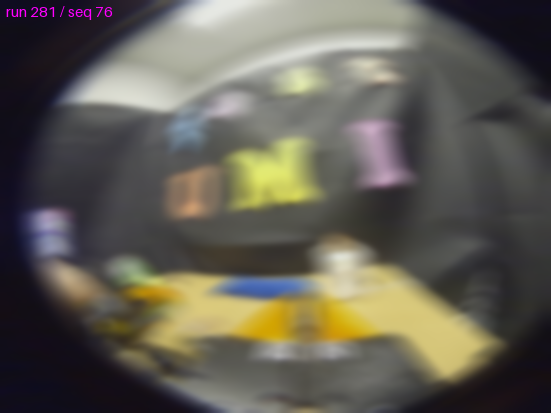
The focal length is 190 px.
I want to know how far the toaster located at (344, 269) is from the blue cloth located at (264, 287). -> My estimate is 32.5 centimeters.
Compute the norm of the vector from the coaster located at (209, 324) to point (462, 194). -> Estimated: 93.1 centimeters.
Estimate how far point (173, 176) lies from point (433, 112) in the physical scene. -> I'd say 146.1 centimeters.
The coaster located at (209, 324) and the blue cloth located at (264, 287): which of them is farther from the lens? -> It would be the blue cloth.
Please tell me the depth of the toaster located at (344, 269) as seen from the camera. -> The camera is 42.3 centimeters from the toaster located at (344, 269).
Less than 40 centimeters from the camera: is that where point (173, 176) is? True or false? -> false
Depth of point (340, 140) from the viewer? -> 67.0 centimeters.
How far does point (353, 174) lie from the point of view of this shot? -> 62.3 centimeters from the camera.
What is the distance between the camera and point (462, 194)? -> 39.3 centimeters, roughly.
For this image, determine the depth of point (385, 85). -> Looks like 57.4 centimeters.
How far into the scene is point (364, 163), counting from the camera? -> Maybe 60.0 centimeters.
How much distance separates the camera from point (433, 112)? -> I'd estimate 45.0 centimeters.
